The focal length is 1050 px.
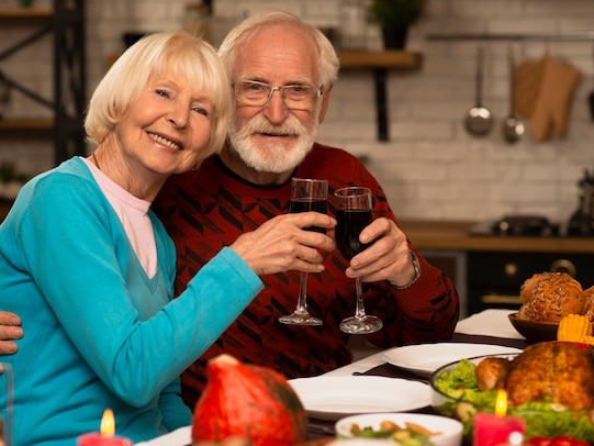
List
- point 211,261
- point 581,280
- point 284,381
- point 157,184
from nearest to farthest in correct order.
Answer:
point 284,381 < point 211,261 < point 157,184 < point 581,280

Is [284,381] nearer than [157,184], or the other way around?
[284,381]

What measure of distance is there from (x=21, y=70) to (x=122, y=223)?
3.52 m

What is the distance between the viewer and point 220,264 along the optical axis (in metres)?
1.80

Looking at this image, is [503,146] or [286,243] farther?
[503,146]

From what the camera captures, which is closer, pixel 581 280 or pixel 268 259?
pixel 268 259

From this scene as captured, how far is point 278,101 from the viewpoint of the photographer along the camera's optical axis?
254cm

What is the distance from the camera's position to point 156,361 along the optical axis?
5.74ft

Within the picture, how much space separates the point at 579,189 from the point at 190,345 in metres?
3.46

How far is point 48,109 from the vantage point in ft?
17.4

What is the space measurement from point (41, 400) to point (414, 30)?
3471 mm

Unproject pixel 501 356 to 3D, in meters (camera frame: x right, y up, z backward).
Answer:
(0.34, -0.22, -1.75)

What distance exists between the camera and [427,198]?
16.6 ft

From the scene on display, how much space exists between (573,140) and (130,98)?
129 inches

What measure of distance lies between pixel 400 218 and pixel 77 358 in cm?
330

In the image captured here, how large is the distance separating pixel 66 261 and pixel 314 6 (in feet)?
11.5

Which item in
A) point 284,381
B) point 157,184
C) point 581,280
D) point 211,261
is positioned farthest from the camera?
point 581,280

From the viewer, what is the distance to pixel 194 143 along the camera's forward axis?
6.94 ft

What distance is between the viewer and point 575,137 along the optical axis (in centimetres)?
488

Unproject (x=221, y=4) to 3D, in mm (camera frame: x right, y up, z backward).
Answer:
(-370, 1064, -5141)

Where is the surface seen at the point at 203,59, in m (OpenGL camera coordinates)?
(-0.19, 0.32, -2.09)

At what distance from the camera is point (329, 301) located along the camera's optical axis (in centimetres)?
254

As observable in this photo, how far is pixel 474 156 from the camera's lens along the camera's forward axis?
4.99m
